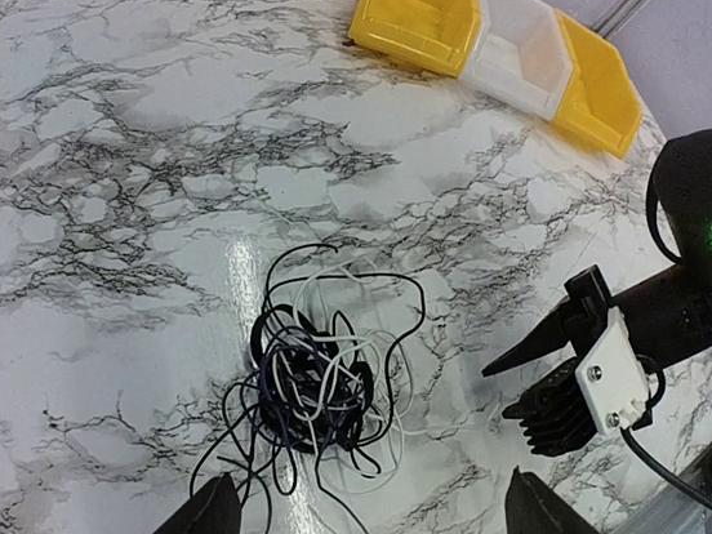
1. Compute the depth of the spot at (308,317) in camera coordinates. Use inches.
11.8 in
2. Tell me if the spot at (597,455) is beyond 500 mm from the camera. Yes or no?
no
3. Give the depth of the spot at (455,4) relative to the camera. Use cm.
43.9 cm
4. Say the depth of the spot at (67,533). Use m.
0.196 m
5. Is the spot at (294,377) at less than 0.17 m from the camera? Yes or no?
no
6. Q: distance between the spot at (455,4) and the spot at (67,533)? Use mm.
610 mm
